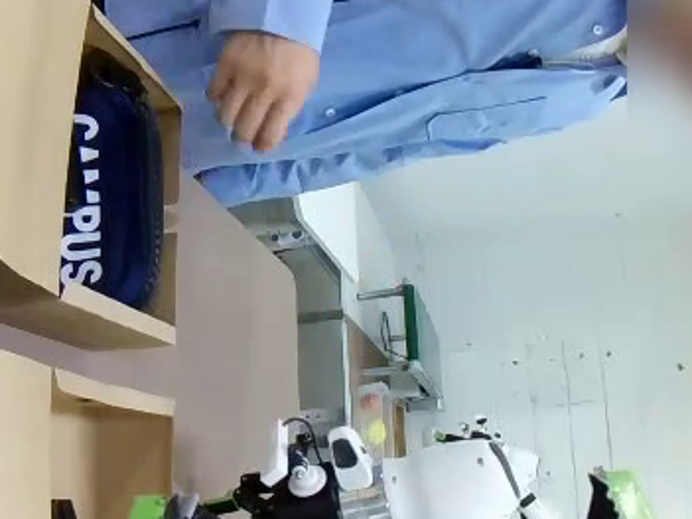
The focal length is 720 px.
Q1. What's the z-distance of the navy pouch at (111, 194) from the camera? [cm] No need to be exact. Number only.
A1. 57

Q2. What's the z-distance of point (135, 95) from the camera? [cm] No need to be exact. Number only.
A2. 61

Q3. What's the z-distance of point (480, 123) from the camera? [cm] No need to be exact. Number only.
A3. 86

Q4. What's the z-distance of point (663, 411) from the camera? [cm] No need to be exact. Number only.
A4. 327

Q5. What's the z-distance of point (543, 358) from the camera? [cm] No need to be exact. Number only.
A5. 348

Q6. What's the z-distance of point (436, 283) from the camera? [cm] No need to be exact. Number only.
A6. 374

